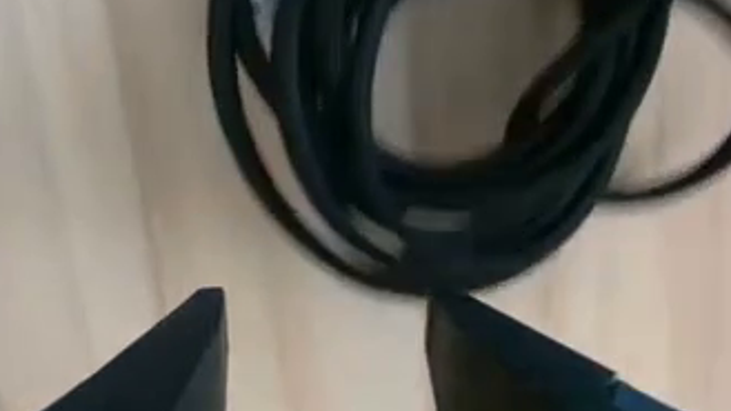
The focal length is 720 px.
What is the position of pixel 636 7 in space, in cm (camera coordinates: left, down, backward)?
(-4.5, -3.4, -13.0)

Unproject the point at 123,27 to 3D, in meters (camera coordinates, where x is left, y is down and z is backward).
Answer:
(0.045, -0.033, -0.129)

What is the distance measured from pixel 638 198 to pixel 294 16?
87 millimetres

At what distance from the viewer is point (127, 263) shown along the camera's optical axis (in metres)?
0.143

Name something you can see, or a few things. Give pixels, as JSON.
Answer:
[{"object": "coiled black cable", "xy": [474, 63]}]

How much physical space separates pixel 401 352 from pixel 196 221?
55 mm

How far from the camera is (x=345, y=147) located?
127 mm

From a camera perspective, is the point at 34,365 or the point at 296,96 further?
the point at 34,365

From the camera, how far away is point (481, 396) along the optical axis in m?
0.089

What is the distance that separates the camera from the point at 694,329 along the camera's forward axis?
18.3 centimetres

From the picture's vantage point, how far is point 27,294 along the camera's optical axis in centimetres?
13.9

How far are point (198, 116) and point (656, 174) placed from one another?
0.100m

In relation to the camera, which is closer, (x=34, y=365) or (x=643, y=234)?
(x=34, y=365)

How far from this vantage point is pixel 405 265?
0.461ft

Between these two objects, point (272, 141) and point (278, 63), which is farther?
point (272, 141)

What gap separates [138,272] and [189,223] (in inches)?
0.58

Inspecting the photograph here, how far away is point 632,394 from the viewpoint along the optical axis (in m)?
0.077

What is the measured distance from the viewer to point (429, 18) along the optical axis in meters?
0.143
